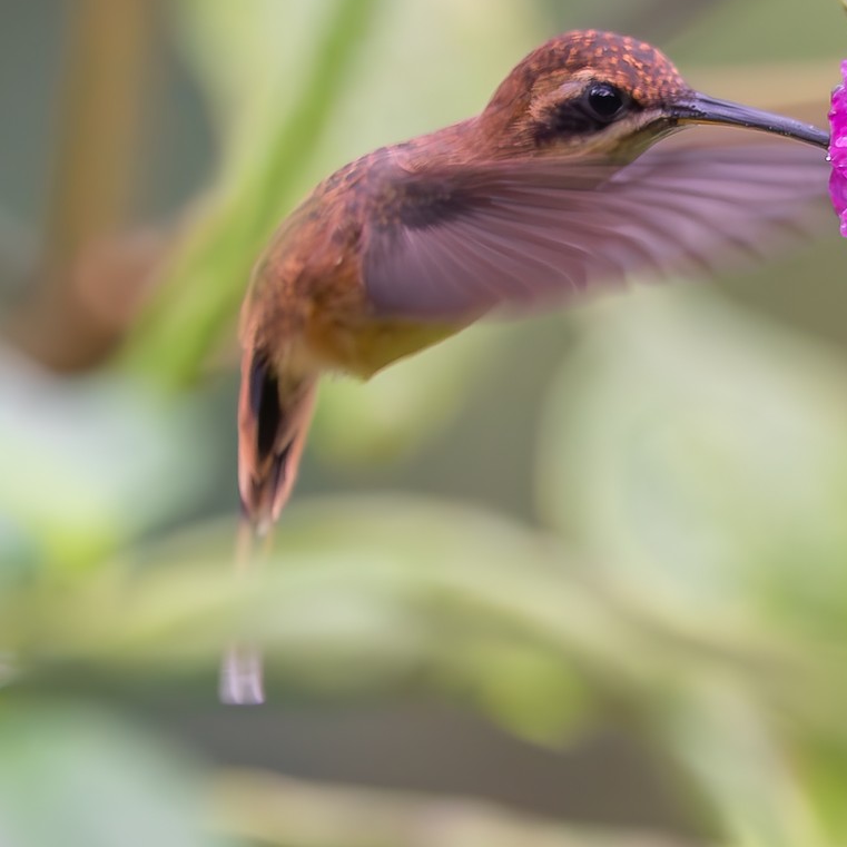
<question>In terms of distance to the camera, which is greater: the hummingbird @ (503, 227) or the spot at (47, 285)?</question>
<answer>The spot at (47, 285).</answer>
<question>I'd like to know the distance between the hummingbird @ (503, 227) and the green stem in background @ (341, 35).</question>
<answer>7.3 cm.</answer>
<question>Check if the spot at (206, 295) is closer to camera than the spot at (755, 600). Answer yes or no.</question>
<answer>Yes.</answer>
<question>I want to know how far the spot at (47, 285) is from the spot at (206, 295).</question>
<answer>6.4 cm.</answer>
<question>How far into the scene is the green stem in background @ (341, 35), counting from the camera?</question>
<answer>30.6 cm.</answer>
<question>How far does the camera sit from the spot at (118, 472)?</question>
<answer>30.3 cm.</answer>
